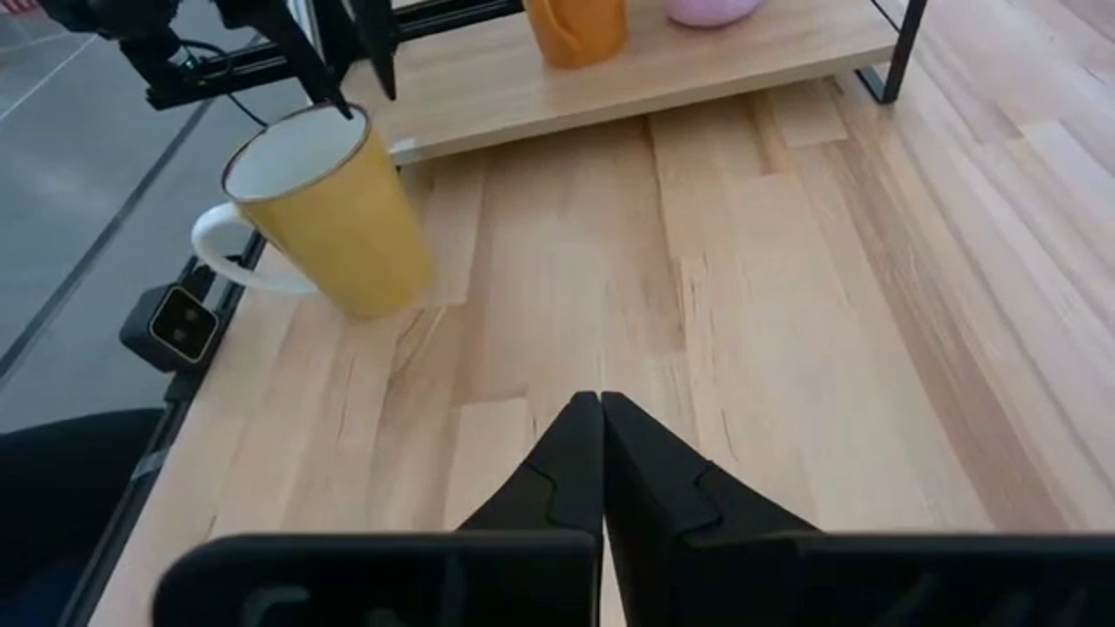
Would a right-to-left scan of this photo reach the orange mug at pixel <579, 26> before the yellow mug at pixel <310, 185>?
yes
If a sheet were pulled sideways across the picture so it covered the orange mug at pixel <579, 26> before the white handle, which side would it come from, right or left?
right
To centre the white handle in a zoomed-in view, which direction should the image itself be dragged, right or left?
right
